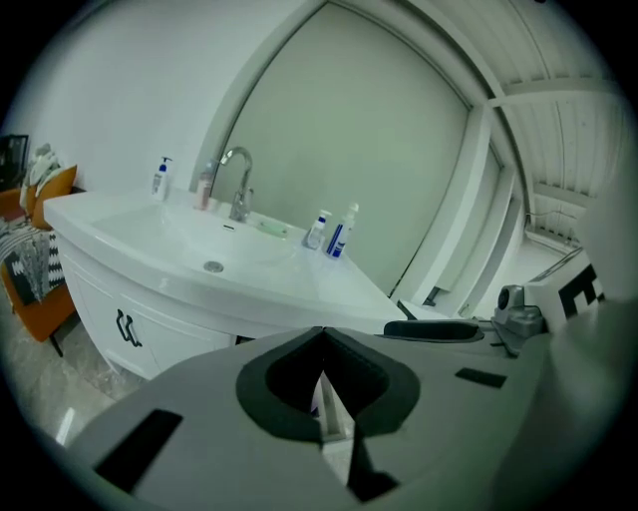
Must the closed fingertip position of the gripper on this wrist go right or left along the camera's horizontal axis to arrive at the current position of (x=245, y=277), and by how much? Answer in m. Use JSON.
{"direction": "left", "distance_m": 0.256}

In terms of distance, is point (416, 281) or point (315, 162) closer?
point (315, 162)

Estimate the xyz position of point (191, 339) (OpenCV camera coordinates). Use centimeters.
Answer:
(-28.7, 19.2, 24.8)

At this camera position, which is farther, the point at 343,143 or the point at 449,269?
the point at 449,269

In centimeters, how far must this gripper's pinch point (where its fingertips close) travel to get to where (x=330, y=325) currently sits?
16.6

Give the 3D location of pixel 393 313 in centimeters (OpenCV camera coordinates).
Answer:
(16.9, 14.0, 31.9)

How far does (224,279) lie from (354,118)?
1014 millimetres

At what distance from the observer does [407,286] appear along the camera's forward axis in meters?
1.201

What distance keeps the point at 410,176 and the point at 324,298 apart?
1076mm

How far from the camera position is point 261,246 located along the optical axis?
0.533 metres

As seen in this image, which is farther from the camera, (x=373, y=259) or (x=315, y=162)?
(x=373, y=259)

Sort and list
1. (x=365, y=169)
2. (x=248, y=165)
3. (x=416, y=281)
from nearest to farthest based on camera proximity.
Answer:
(x=248, y=165), (x=365, y=169), (x=416, y=281)

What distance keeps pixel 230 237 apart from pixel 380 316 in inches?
20.99

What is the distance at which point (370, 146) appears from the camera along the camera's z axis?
77.2 centimetres

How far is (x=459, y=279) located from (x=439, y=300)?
38.4 centimetres

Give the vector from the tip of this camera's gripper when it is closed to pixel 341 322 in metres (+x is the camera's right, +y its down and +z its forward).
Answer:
(0.030, 0.073, 0.151)

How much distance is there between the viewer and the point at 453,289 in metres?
1.559

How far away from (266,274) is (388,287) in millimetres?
1134

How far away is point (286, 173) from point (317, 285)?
662 mm

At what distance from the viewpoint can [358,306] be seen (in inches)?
11.55

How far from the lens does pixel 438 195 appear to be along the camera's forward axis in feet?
3.344

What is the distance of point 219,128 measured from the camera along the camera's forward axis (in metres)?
0.498

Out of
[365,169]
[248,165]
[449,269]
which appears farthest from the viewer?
[449,269]

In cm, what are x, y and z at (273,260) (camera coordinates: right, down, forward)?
(-17.4, 2.6, 54.2)

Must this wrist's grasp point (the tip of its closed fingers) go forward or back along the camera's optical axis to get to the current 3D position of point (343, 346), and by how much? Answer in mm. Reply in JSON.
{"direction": "back", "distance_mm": 30}

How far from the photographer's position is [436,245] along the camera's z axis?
105.0cm

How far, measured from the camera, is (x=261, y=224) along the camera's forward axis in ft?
1.814
